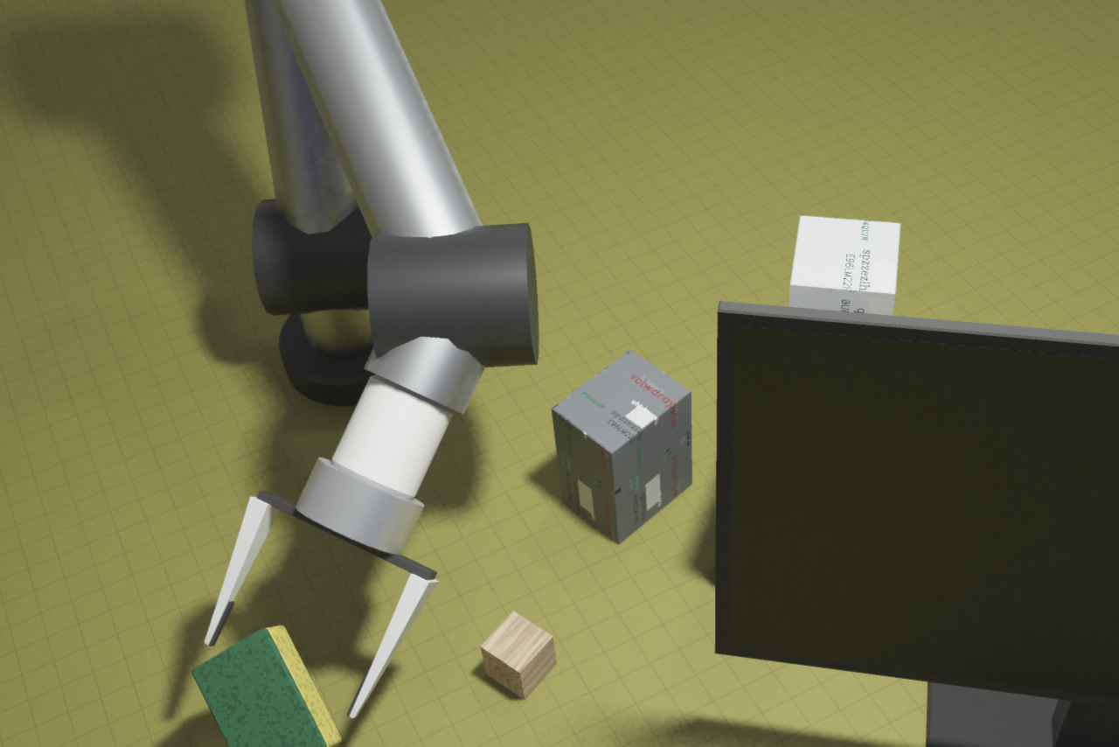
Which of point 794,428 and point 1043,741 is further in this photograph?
point 1043,741

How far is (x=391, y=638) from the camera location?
93.1 cm

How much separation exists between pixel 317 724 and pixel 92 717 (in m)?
0.214

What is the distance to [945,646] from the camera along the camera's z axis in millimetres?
867

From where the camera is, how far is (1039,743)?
952mm

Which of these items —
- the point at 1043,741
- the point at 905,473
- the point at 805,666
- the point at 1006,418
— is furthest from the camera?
the point at 805,666

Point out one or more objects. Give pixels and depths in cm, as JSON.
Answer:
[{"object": "cube", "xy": [518, 654], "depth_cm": 100.0}]

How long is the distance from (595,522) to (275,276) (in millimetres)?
326

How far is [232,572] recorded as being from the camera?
0.951 m

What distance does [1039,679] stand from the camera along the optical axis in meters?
0.872

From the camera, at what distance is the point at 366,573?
1.105 m

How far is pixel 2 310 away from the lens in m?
1.350

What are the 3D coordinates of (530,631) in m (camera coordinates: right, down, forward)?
(-0.021, 0.186, 1.012)

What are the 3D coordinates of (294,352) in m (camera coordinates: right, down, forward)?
(-0.232, -0.018, 1.230)

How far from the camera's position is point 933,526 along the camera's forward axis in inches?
30.90

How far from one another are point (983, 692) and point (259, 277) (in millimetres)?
637

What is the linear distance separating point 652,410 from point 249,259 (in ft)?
1.689

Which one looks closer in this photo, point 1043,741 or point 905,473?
point 905,473
